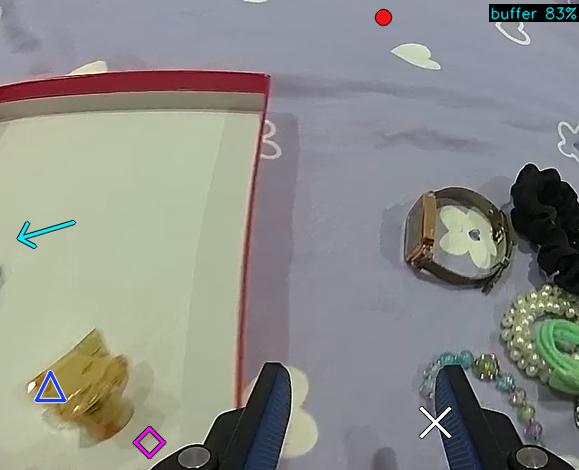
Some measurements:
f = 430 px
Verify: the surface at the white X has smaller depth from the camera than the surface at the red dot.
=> Yes.
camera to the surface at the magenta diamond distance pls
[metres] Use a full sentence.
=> The camera is separated from the surface at the magenta diamond by 0.159m.
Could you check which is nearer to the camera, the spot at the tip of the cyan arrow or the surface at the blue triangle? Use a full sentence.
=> Of the spot at the tip of the cyan arrow and the surface at the blue triangle, nearest the camera position is the surface at the blue triangle.
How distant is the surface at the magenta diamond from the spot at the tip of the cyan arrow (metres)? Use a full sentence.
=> The surface at the magenta diamond lies at a distance from the spot at the tip of the cyan arrow of about 0.135m.
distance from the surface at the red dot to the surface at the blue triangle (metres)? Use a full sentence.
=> Going straight from the surface at the red dot to the surface at the blue triangle covers 0.333m.
